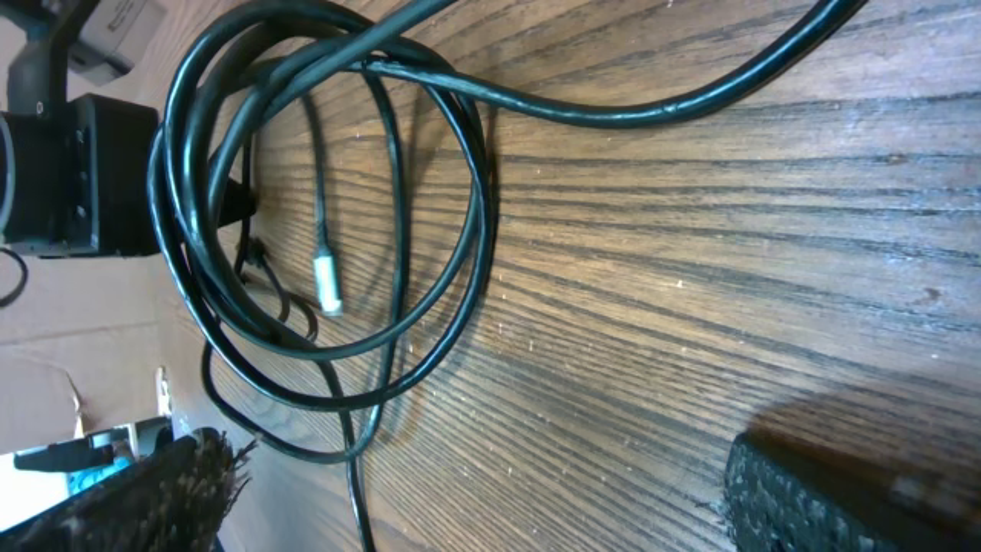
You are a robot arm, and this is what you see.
Relative to my fingertips, how far to the side is the silver-tipped plug seen at (325, 279)? Roughly is fine. About 7 centimeters left, I think.
how far forward along the tool axis is the silver-tipped plug seen at (325, 279) relative to the finger tips
Roughly is fine. That'd be 13 centimeters.
